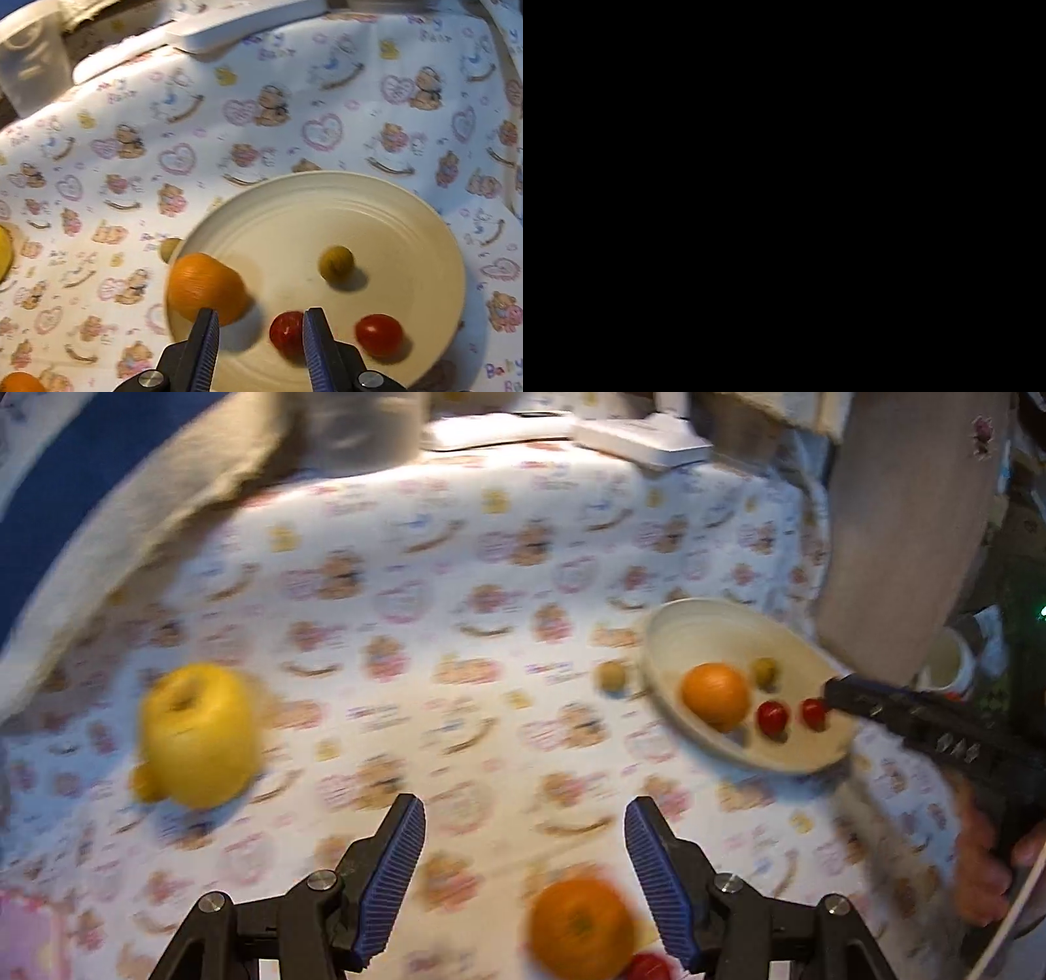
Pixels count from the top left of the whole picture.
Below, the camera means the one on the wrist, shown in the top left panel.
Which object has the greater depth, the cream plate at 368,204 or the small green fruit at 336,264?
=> The cream plate
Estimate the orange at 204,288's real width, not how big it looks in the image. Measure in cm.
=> About 5.3 centimeters
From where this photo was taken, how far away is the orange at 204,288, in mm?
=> About 181 millimeters
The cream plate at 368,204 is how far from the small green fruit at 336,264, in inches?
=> About 2.6 inches
